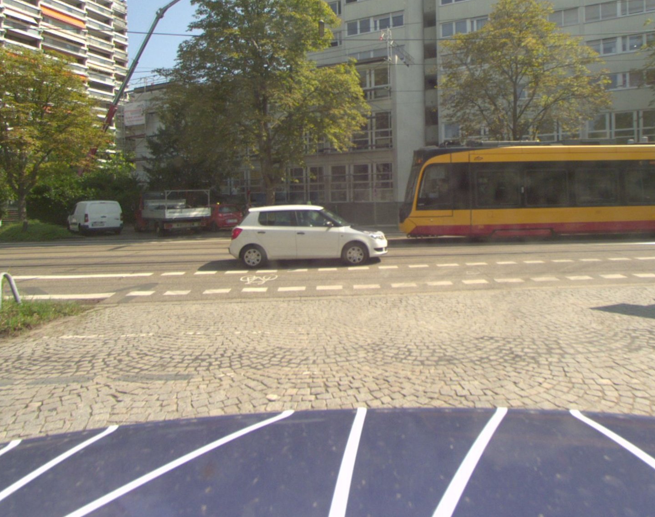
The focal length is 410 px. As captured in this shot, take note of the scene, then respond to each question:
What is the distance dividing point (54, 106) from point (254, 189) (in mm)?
17654

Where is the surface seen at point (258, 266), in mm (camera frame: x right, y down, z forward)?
(-1617, 154, 10264)

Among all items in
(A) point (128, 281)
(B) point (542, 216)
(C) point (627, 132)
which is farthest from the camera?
(C) point (627, 132)

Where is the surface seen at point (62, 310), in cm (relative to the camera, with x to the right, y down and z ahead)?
(-467, 85, 802)

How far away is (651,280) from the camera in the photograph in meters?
8.09

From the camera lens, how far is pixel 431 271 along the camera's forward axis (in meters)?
9.92

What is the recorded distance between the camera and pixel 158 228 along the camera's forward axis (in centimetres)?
2043

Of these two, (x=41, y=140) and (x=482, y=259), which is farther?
(x=41, y=140)

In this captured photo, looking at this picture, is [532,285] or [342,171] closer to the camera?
[532,285]

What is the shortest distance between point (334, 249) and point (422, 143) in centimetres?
2716

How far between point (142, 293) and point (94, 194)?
72.8ft

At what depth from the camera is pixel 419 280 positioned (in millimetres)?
9140

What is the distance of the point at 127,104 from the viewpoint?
36407 millimetres

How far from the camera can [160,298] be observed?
27.5 ft

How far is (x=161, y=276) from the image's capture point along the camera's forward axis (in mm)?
10434

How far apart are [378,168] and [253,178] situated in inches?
459

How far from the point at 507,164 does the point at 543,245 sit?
3.03 m

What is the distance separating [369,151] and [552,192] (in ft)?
57.7

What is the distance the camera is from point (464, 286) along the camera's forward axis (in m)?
8.35

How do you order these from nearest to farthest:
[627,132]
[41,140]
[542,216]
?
[542,216] < [41,140] < [627,132]

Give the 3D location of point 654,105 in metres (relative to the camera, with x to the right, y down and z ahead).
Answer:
(24.06, -11.17, 27.25)

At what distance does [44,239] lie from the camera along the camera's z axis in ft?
66.6

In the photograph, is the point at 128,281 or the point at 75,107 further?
the point at 75,107
